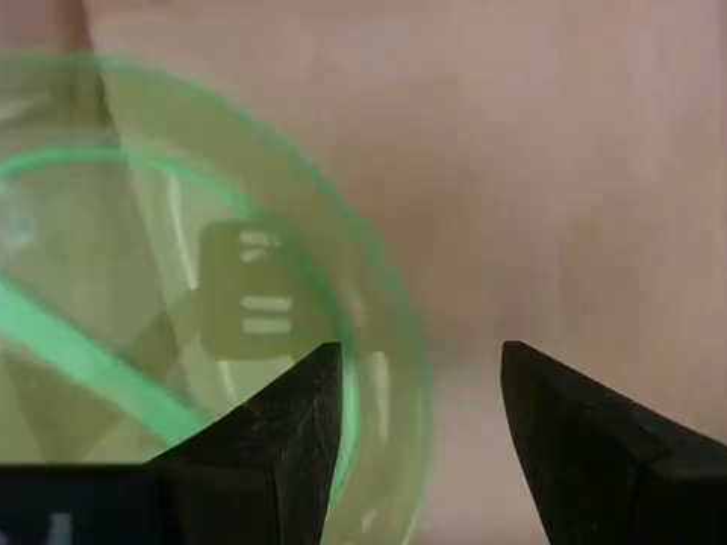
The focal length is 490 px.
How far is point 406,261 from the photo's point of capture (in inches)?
4.27

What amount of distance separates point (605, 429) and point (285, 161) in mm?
79

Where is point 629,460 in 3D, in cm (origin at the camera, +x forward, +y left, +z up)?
(6.0, -3.4, -2.4)

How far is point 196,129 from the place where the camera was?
106 millimetres

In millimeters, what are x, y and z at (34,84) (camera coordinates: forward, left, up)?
(107, 70, 40)

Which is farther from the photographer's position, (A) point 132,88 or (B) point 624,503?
(A) point 132,88

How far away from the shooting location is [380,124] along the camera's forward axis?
0.103m

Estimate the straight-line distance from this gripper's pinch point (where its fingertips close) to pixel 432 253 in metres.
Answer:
0.024

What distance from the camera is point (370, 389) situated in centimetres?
11.6

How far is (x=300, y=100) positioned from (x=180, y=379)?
0.231ft

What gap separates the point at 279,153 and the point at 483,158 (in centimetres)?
4.3

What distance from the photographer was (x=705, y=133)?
0.099 metres

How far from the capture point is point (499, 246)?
10.6 cm

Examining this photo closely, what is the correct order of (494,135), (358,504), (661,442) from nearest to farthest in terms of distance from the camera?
(661,442)
(494,135)
(358,504)

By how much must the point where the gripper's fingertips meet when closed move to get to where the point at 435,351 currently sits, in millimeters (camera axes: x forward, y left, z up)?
(4, -2, 1)

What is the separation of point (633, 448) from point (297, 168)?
3.15 inches

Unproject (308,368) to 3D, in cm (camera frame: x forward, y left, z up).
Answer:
(9.0, 1.0, -1.7)

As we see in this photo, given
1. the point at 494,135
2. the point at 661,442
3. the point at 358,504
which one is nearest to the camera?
the point at 661,442

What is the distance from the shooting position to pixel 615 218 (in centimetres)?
10.4

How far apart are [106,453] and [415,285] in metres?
0.089

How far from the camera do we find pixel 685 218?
103 mm

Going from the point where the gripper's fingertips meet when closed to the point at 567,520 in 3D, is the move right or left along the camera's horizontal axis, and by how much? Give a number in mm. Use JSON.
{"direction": "right", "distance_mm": 18}

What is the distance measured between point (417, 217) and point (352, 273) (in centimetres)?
1.9

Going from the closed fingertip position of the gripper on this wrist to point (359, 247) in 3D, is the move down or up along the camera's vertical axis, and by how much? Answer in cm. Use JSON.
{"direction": "up", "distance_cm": 2.5}

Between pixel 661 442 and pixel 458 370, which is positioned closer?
pixel 661 442

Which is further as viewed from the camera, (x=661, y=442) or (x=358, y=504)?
(x=358, y=504)

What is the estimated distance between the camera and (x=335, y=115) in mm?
104
